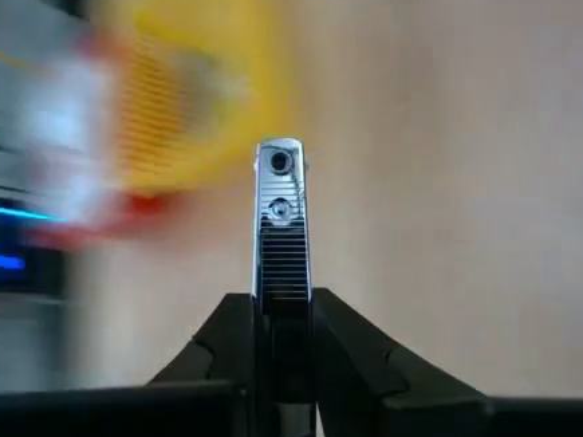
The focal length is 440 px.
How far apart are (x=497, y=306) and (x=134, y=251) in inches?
10.22

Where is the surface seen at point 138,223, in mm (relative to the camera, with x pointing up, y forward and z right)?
(-4, 338, -123)

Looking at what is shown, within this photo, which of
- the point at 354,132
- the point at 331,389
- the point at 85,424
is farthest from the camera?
the point at 354,132

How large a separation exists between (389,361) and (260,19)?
0.26 metres

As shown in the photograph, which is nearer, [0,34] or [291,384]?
[291,384]

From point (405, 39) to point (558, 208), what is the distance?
10.4cm

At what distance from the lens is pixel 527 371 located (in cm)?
16.3

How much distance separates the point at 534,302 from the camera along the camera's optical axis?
16.7 cm

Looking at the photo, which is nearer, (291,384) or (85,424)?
(85,424)

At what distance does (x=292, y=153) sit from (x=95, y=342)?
31.8 cm

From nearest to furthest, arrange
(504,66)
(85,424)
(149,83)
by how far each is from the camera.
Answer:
1. (85,424)
2. (504,66)
3. (149,83)

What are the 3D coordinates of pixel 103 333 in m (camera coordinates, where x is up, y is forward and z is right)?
(-0.095, 0.342, -0.155)

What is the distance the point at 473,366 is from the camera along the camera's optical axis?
174mm

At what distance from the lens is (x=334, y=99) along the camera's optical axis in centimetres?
23.7

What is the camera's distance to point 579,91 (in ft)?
0.56

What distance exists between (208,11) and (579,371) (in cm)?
29.3

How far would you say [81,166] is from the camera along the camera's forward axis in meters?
0.30

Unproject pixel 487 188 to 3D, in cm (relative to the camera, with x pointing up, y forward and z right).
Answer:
(1.2, 18.5, 7.8)

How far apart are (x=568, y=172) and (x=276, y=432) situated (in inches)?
5.70

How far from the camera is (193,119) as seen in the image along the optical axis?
305 millimetres

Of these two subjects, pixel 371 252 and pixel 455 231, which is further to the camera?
pixel 371 252

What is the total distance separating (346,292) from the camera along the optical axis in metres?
0.21

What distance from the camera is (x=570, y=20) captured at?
0.18 metres
